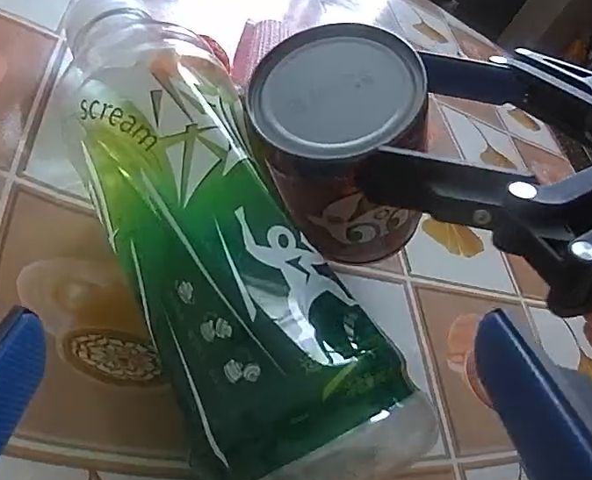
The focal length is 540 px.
> Give the depth of pixel 194,290 relative to the camera. (in cm)
14.9
> Give the depth of pixel 213,238 relative to the camera. (in cm)
15.2
> Give the depth of pixel 554,202 relative to the camera. (in cm)
14.6
> Give the depth of pixel 178,361 relative to the camera. (in cm)
14.6
> Give the depth of pixel 45,267 relative to the camera. (in cm)
18.4
